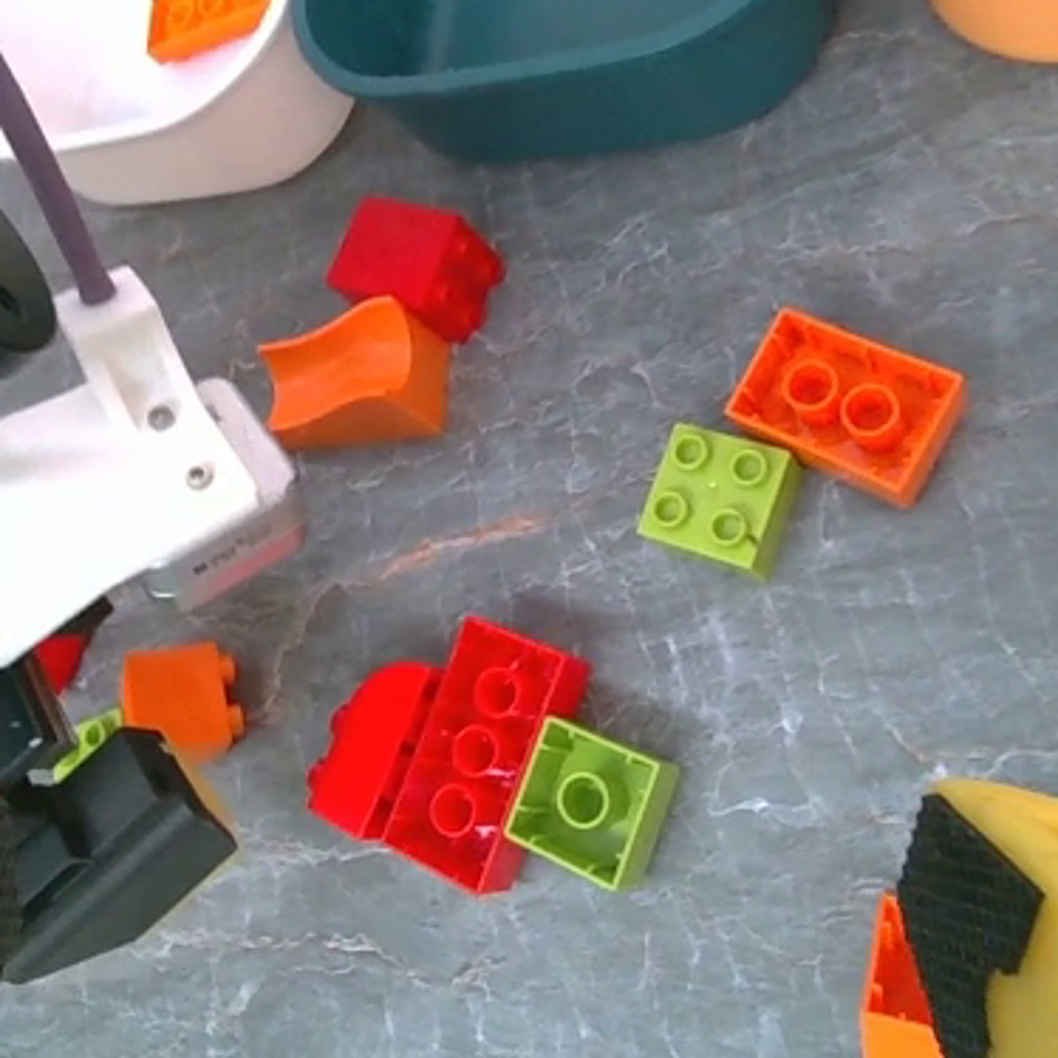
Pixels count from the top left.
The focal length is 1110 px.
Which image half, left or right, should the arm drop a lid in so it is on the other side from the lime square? Left
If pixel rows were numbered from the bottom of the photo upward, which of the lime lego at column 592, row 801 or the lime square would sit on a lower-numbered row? The lime lego
